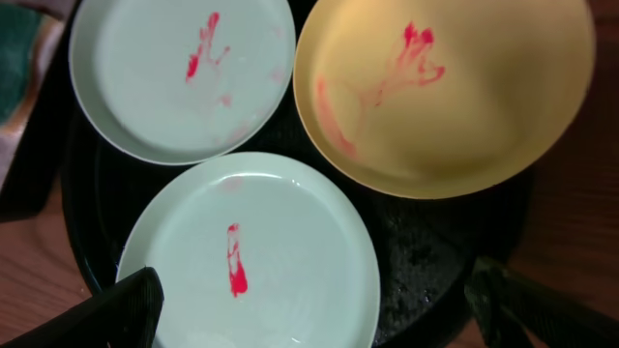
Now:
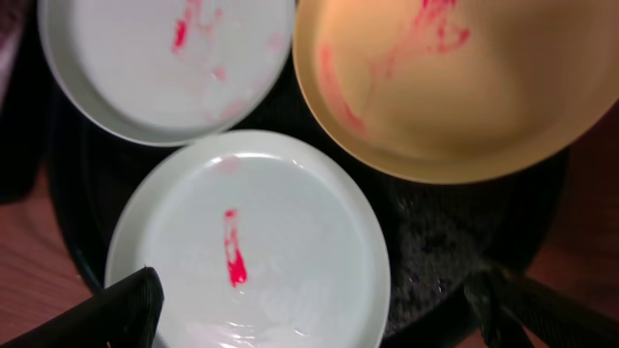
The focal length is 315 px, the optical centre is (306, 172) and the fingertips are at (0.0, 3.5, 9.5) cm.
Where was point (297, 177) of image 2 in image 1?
[296, 195]
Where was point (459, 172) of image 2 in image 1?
[439, 189]
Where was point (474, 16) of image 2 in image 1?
[448, 56]
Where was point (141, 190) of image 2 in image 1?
[152, 205]
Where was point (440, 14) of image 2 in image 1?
[420, 53]
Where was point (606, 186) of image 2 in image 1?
[568, 202]
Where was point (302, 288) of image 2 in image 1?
[298, 298]
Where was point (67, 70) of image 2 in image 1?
[89, 95]
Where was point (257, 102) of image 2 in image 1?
[260, 127]
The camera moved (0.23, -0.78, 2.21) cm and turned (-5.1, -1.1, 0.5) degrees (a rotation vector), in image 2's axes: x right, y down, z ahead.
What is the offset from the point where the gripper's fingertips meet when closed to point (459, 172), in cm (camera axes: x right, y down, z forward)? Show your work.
In image 1: (439, 189)
Lens distortion: small, but the parallax is too slight for a reliable depth
Depth ≈ 18.0 cm
Right of the camera = (x - centre x) · depth / focal length = (459 - 306) · 18.0 / 315 = 8.7 cm
Down from the camera = (y - centre y) · depth / focal length = (172 - 172) · 18.0 / 315 = 0.0 cm
From the fingertips = (right, down, depth) - fingertips = (8.7, 0.0, 18.0) - (0.0, 3.5, 9.5) = (8.7, -3.5, 8.5) cm
Between the fingers? no
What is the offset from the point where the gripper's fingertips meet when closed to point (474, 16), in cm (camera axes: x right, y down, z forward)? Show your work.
In image 1: (448, 56)
Lens distortion: small, but the parallax is too slight for a reliable depth
Depth ≈ 19.2 cm
Right of the camera ≈ 10.4 cm
Down from the camera ≈ -9.6 cm
From the fingertips = (right, down, depth) - fingertips = (10.4, -9.6, 19.2) - (0.0, 3.5, 9.5) = (10.4, -13.1, 9.7) cm
Between the fingers? no
